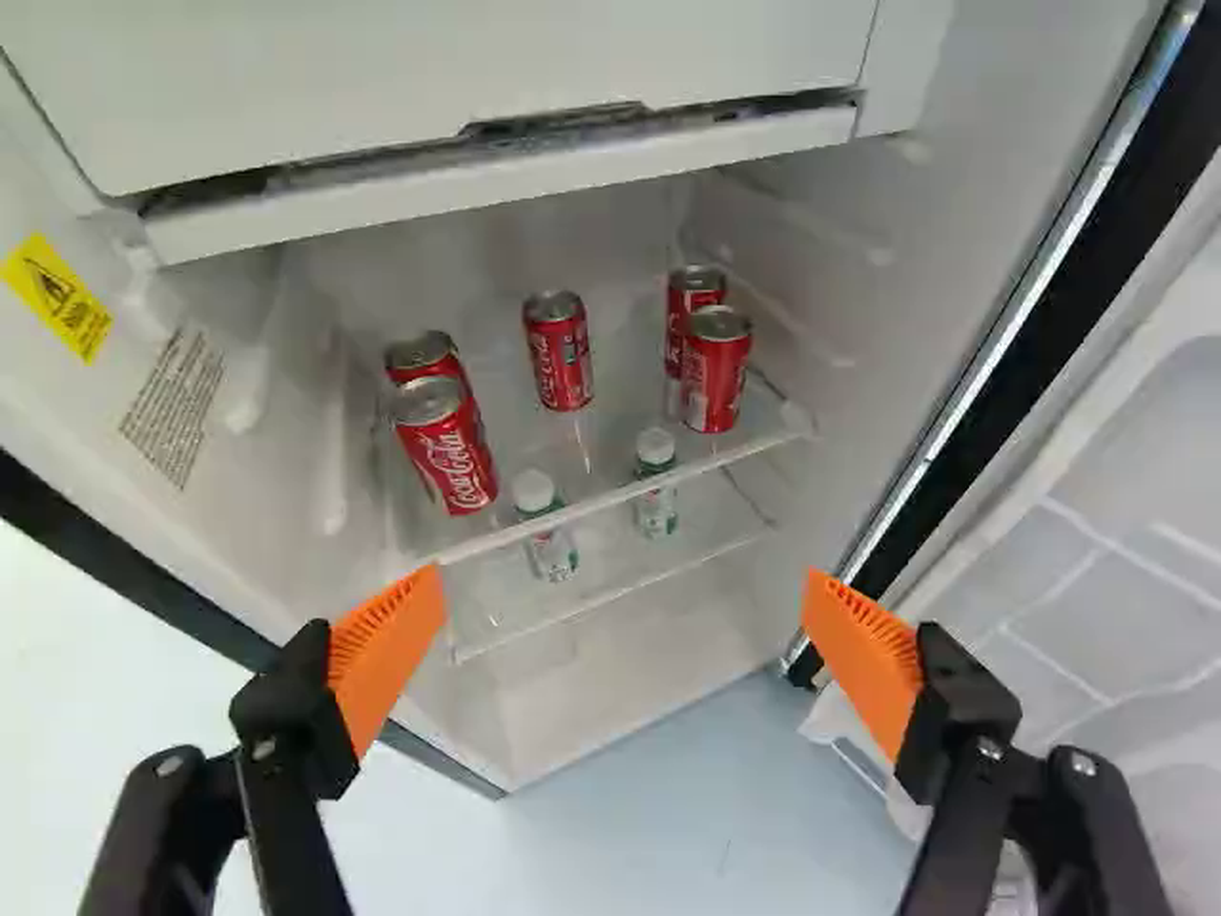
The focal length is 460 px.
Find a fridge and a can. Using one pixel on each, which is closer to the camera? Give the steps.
Fridge: pixel (252, 199), depth ≈ 17.2 cm
Can: pixel (554, 315), depth ≈ 39.4 cm
Depths: 17.2 < 39.4
Answer: fridge
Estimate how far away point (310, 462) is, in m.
0.28
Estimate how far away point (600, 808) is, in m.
0.56
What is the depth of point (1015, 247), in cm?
23.8
